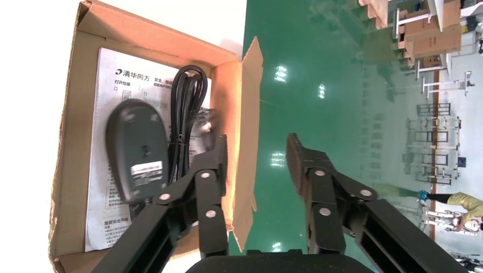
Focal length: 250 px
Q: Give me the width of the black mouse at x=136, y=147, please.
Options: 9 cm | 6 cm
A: 6 cm
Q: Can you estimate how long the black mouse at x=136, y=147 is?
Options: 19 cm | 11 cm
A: 11 cm
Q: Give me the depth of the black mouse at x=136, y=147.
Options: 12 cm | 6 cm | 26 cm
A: 26 cm
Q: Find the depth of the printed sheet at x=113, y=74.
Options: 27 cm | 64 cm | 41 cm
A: 27 cm
